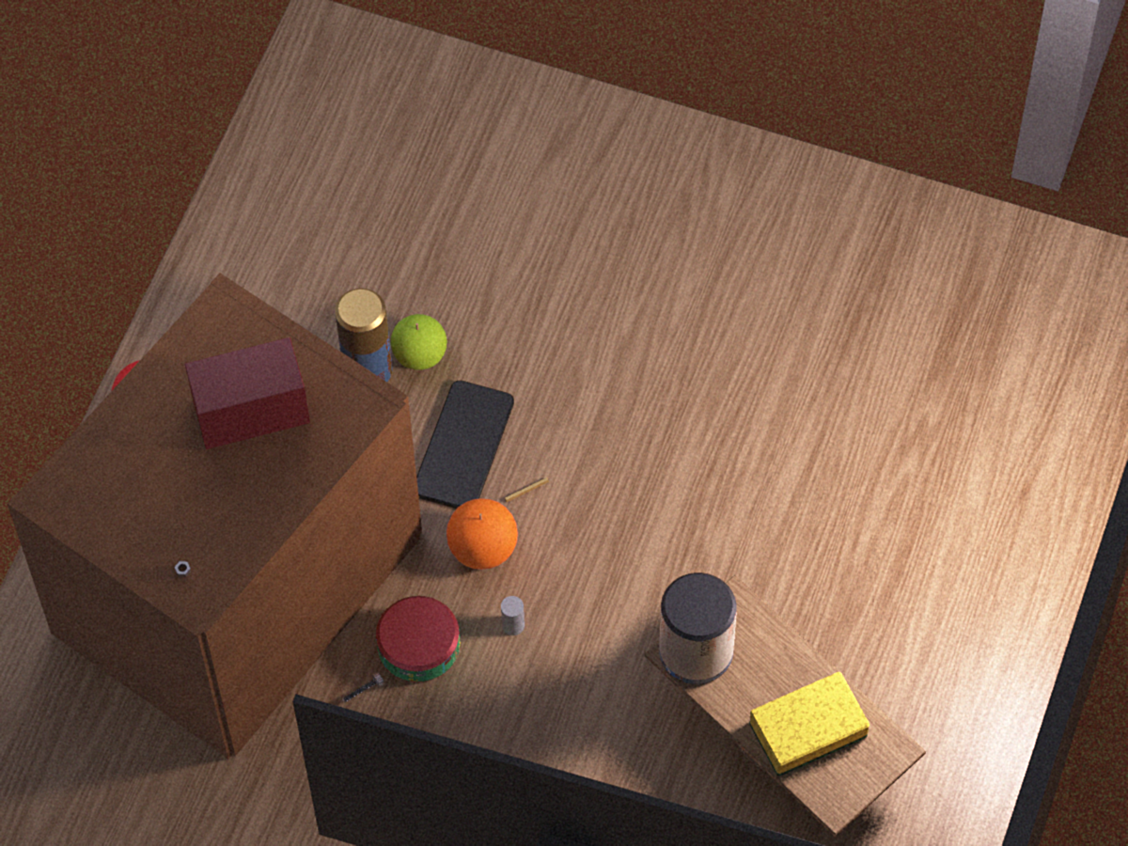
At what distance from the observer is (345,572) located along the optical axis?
3412 millimetres

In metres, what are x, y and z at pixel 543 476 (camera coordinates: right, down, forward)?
(-0.021, 0.056, 3.584)

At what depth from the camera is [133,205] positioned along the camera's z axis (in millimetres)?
4805

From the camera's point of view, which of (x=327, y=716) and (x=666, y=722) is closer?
(x=327, y=716)

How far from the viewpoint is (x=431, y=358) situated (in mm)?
3614

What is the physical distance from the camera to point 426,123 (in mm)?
3800

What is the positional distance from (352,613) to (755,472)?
45.2 centimetres

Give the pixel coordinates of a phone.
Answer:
[463,444]

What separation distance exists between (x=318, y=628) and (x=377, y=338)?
1.052 ft

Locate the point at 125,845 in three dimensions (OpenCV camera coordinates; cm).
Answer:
(-43.8, 42.2, 338.9)

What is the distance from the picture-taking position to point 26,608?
11.536 feet

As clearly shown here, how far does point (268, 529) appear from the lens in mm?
3230

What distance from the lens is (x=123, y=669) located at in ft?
11.249

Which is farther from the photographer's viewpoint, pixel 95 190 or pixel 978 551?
pixel 95 190

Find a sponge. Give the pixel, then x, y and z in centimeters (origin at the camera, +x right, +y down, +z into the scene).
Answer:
(808, 724), at (24.0, 29.6, 332.7)

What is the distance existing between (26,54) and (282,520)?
188.2 centimetres

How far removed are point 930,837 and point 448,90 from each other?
102.8cm

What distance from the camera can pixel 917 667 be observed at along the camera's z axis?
11.395ft

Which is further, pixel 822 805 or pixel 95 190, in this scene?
pixel 95 190
